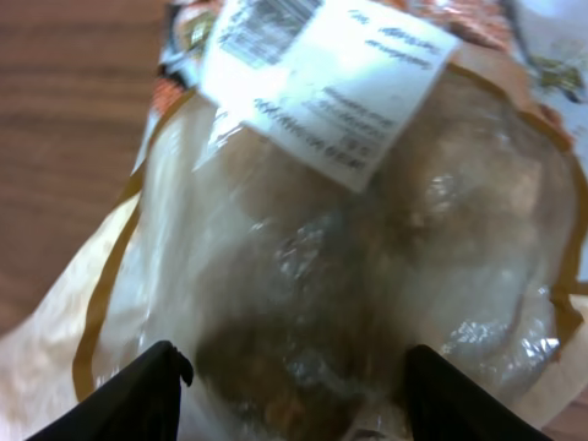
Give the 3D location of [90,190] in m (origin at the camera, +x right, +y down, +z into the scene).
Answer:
(-0.071, -0.011, 0.140)

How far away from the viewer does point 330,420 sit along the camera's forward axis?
10.5 cm

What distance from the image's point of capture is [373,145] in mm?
107

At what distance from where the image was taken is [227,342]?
0.354 ft

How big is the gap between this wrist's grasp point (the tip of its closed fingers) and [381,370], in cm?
2.3

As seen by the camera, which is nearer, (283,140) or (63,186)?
(283,140)

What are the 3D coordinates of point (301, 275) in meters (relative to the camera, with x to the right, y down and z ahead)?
(0.002, 0.015, 0.109)

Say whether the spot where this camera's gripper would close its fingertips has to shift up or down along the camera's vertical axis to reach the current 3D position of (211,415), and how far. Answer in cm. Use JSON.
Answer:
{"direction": "down", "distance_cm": 2.0}

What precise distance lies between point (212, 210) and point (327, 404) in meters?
0.061

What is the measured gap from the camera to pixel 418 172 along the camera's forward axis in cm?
10.6

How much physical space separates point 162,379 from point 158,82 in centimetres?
9.3

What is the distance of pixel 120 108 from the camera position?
0.445 ft

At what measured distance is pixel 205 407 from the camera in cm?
11.1

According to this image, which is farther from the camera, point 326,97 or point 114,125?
point 114,125

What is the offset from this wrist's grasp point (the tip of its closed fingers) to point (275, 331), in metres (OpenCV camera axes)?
(-0.007, -0.004, 0.013)

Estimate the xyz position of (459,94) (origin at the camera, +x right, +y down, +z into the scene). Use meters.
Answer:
(0.044, -0.033, 0.103)

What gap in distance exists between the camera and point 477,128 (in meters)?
0.103

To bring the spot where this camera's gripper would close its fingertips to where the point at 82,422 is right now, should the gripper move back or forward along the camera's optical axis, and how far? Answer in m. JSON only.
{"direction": "back", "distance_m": 0.035}

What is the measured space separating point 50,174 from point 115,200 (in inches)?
1.11

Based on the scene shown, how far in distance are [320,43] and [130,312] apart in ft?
0.323

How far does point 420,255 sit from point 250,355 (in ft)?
0.176

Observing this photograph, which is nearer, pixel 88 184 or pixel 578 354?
pixel 578 354

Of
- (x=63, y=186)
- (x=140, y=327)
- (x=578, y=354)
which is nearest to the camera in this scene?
(x=578, y=354)

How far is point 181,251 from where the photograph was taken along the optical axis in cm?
11.1

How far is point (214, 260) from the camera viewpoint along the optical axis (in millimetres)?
109

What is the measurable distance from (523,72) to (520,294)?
0.191 feet

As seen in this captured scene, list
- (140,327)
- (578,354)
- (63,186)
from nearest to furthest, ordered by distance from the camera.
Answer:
(578,354) → (140,327) → (63,186)
